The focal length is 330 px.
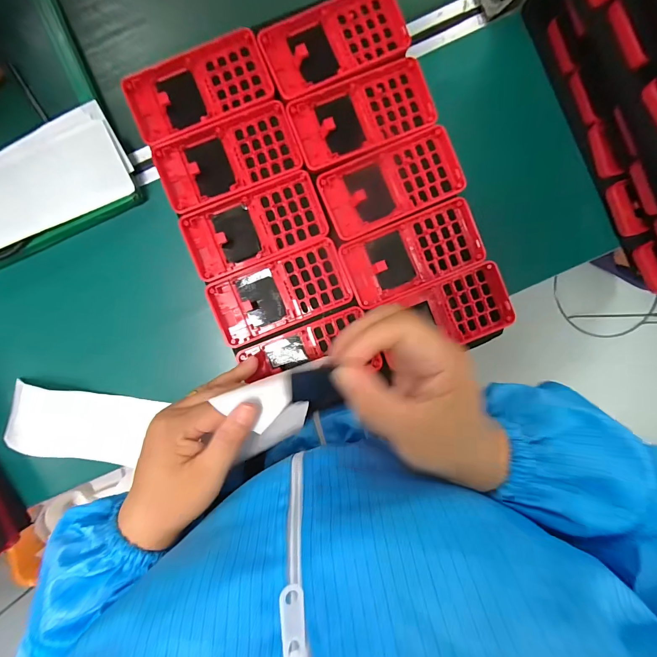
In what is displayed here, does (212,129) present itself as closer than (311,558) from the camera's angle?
No

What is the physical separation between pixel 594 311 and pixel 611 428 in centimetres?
118.1

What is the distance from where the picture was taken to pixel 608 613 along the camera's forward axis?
12.9 cm

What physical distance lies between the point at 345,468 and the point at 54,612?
0.631ft

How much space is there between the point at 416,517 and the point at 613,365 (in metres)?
1.38

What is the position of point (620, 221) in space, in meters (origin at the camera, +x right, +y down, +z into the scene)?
(0.334, -0.122, 0.378)

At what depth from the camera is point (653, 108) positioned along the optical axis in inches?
11.53

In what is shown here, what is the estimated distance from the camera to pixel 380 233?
0.30m

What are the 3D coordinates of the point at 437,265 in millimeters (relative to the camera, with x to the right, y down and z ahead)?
(101, -58, 305)

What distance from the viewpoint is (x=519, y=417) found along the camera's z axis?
0.701 ft

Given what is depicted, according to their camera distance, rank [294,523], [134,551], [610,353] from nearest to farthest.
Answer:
[294,523]
[134,551]
[610,353]

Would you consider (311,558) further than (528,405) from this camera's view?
No

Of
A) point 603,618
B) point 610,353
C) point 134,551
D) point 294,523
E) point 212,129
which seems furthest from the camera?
point 610,353

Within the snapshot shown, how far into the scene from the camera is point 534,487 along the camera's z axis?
187 mm

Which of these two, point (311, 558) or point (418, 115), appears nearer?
point (311, 558)

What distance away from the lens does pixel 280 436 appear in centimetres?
28.5

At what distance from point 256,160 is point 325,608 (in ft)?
1.05

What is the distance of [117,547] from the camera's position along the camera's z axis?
0.22m

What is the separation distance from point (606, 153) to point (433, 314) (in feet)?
0.93

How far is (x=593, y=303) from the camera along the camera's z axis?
111.1cm

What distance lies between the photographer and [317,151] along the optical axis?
0.30 m

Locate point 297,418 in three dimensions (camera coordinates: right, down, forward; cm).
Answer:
(-2.7, 7.7, 28.5)

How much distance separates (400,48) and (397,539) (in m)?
0.38
